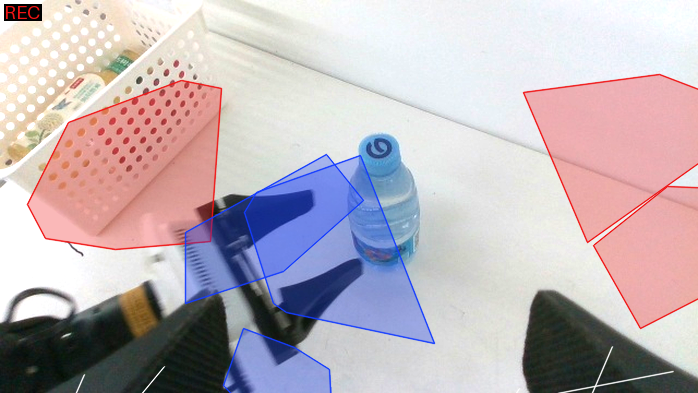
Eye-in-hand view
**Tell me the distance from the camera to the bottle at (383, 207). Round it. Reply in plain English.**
I'd say 16 in.

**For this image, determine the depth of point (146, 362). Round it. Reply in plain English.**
3 in.

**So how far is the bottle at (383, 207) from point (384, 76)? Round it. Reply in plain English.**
Around 10 in, point to point.

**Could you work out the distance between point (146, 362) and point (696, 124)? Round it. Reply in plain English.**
It comes to 19 in.

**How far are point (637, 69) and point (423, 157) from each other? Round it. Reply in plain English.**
Estimated: 9 in.

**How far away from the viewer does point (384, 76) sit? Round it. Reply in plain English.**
Estimated at 24 in.

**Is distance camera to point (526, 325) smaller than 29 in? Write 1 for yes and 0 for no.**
1

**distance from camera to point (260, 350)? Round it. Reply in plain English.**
I'd say 18 in.

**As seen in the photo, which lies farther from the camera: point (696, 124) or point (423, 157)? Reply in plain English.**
point (423, 157)

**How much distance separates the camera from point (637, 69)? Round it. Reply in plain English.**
It's about 17 in away.

